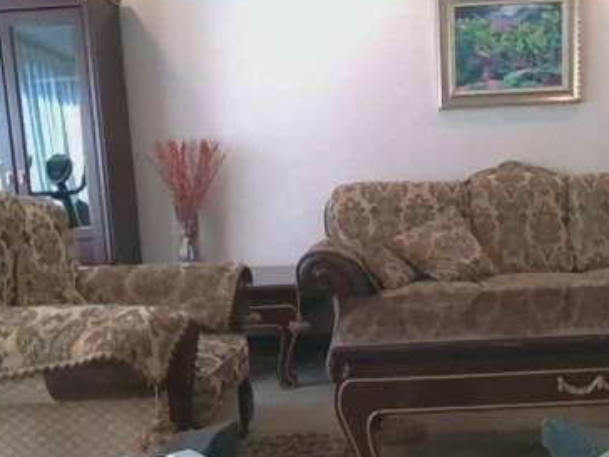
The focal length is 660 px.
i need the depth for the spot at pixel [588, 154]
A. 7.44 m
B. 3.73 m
B
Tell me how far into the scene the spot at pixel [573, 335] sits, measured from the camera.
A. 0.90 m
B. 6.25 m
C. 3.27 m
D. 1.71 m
D
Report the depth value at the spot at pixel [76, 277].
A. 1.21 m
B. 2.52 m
B
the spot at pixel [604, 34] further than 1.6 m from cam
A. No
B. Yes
B
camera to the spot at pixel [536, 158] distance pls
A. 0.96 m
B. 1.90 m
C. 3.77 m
C
